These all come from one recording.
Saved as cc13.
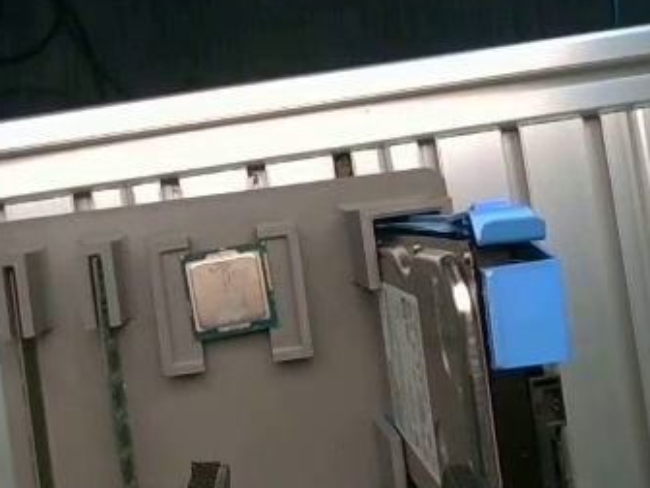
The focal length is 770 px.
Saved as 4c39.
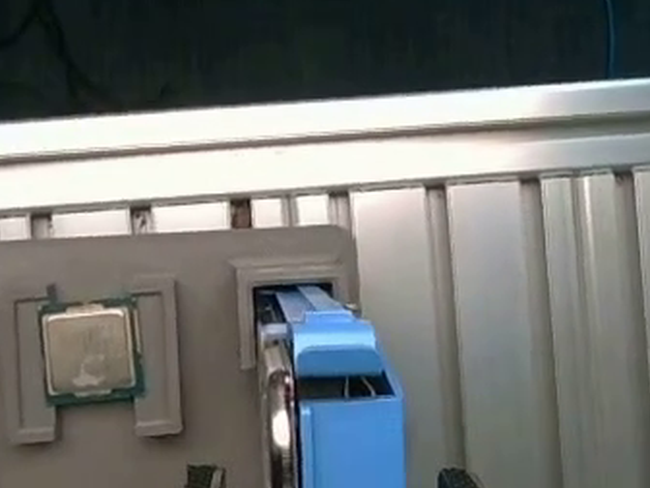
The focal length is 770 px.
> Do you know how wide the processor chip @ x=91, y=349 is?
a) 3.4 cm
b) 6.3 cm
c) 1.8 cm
a)
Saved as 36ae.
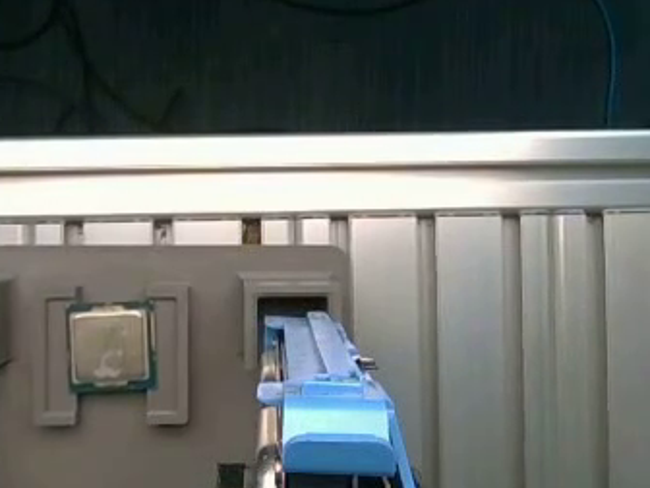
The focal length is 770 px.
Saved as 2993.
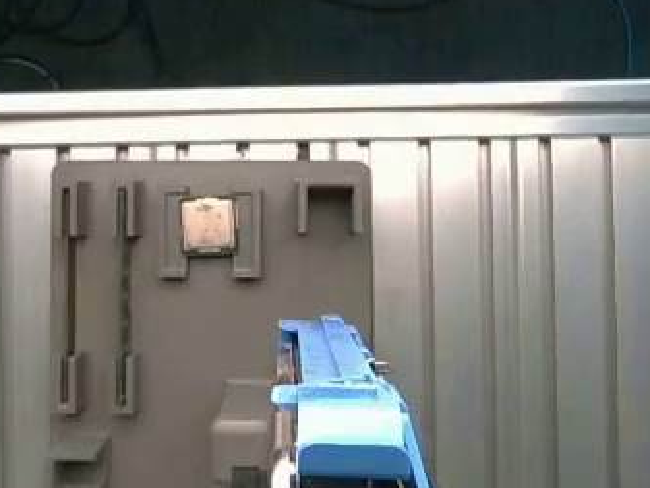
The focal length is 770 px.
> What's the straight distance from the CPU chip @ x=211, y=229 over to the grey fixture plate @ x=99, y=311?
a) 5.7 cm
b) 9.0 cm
b)
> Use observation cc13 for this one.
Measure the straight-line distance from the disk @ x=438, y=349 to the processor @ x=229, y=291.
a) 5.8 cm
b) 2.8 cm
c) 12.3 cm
c)
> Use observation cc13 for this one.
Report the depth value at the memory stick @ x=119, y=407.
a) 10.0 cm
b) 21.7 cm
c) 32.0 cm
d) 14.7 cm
c)
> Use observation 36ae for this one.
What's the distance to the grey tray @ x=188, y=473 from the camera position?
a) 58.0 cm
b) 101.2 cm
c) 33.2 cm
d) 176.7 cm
c)
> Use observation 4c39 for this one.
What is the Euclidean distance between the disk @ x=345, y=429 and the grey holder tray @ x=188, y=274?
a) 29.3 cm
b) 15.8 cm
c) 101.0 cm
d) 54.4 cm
b)
